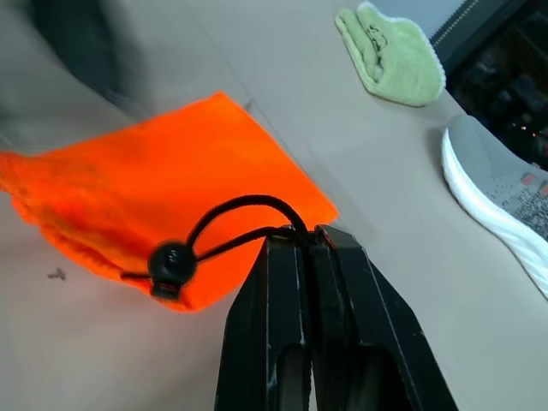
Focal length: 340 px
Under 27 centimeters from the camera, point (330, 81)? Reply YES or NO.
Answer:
NO
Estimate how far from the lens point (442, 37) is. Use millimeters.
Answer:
666 millimeters from the camera.
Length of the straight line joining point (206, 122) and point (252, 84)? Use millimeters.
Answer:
About 89 millimeters apart.
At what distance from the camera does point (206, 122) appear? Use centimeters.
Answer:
I'd estimate 27.4 centimeters.
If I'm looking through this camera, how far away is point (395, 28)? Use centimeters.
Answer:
Somewhere near 45.6 centimeters.
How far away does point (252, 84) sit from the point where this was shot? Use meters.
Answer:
The camera is 0.337 meters from point (252, 84).
